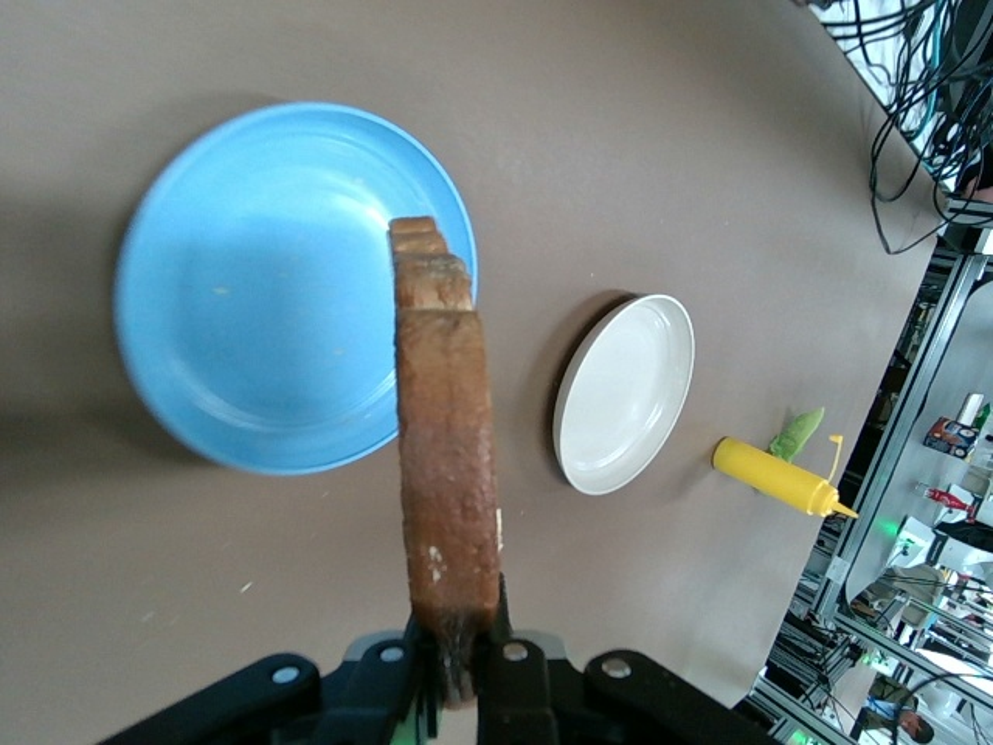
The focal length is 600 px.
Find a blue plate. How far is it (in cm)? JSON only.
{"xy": [253, 294], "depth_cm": 31.2}
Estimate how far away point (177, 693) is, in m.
0.374
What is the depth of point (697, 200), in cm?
59.4
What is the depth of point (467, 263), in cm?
40.4
